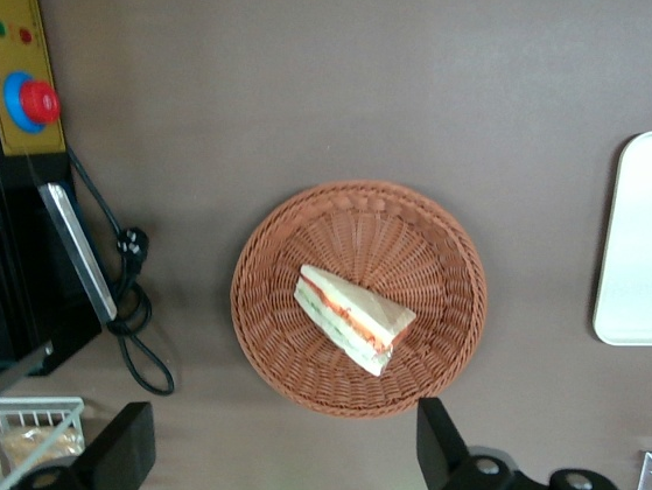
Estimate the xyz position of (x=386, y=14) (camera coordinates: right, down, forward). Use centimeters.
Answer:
(6.6, -24.8, 49.0)

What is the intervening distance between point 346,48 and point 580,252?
368 mm

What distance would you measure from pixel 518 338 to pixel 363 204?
0.272 meters

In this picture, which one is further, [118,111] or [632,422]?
[632,422]

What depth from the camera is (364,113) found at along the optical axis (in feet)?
1.691

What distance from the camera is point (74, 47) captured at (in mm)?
515

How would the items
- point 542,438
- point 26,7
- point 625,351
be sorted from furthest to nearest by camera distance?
point 542,438, point 625,351, point 26,7

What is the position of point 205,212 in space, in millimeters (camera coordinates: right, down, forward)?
(-145, -39, 553)

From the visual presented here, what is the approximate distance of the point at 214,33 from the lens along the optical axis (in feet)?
1.654

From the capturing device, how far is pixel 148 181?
547 millimetres

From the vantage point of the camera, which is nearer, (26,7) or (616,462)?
(26,7)

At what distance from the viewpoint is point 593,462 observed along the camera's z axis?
0.610 m

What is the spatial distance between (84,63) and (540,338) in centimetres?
63.9

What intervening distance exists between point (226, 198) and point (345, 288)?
0.180 meters

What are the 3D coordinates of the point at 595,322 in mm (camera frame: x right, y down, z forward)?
(340, 98, 553)

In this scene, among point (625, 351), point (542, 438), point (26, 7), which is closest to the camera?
point (26, 7)

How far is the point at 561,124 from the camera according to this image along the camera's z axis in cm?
50.7

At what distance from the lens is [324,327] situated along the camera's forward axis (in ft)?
1.631

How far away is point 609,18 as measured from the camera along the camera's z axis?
0.477 meters

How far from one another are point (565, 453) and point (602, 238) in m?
0.308

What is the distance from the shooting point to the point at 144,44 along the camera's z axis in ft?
1.675

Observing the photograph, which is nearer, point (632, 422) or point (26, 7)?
point (26, 7)

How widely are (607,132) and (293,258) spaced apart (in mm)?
391
